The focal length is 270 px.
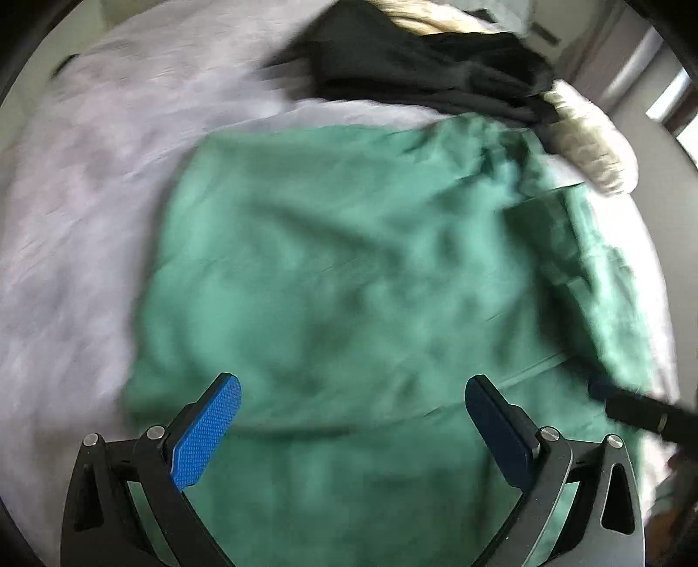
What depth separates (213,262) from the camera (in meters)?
0.163

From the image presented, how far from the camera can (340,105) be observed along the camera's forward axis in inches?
9.65

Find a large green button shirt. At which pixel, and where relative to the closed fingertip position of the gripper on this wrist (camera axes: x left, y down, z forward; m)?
(349,270), offset (0.000, -0.052, 0.044)

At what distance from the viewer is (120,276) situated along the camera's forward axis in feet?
0.495

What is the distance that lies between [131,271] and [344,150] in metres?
0.200

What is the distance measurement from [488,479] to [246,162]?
28.8 cm

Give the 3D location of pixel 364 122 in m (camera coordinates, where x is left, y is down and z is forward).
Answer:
(-0.016, -0.180, 0.237)

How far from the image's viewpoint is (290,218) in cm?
18.3

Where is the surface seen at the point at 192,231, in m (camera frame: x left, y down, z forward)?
(0.113, -0.047, 0.167)

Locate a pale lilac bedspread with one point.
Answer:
(78, 209)

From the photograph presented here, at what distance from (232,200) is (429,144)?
0.189 metres

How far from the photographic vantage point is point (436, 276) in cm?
17.8

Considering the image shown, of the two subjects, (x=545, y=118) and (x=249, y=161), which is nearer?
(x=249, y=161)

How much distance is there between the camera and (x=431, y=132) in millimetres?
236

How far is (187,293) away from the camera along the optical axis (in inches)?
5.92

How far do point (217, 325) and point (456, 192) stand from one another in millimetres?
210

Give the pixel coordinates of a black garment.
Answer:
(419, 65)

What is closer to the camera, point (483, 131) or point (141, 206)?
point (141, 206)

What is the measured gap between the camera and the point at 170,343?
13.8 centimetres

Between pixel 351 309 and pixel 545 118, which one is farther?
pixel 545 118

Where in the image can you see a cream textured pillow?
[589, 144]
